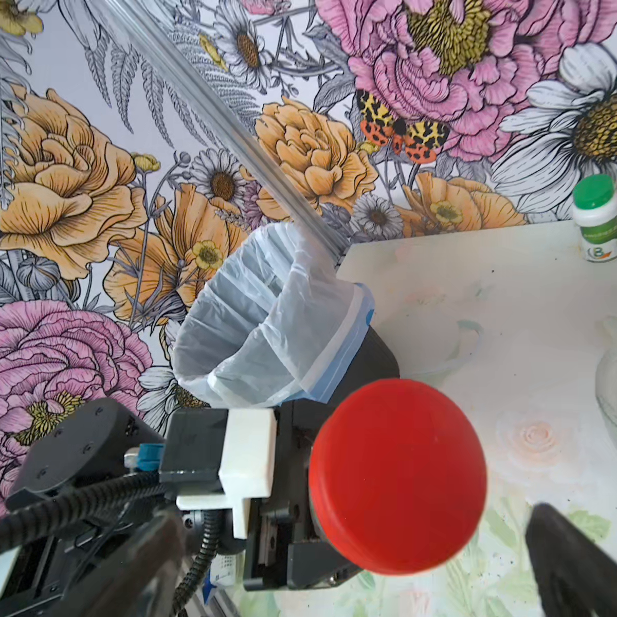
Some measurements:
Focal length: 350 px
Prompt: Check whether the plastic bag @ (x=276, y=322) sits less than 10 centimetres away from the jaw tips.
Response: no

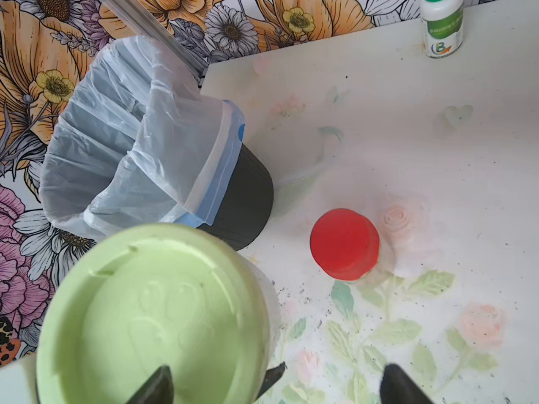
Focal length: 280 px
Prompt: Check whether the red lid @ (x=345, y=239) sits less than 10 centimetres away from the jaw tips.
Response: no

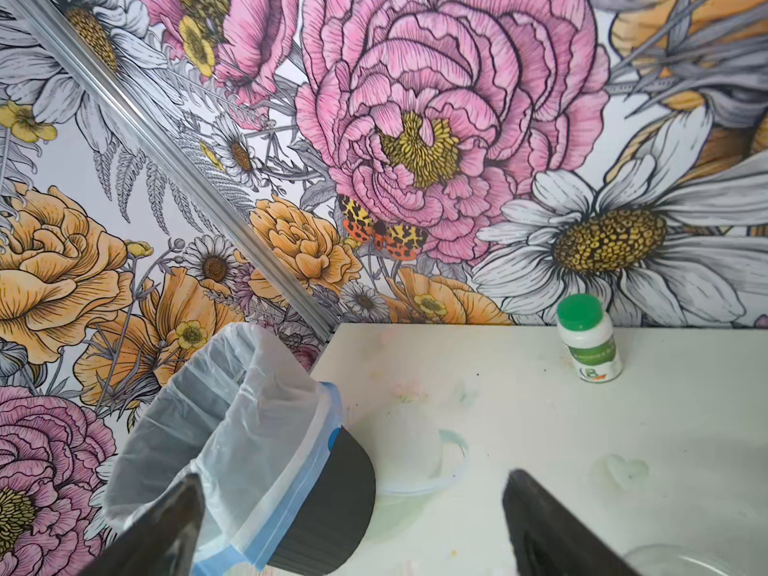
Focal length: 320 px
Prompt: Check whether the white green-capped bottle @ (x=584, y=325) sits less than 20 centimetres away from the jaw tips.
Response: no

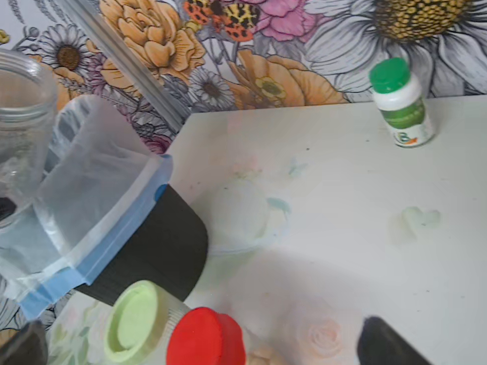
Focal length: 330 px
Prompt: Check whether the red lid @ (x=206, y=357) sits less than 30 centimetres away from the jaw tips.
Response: yes

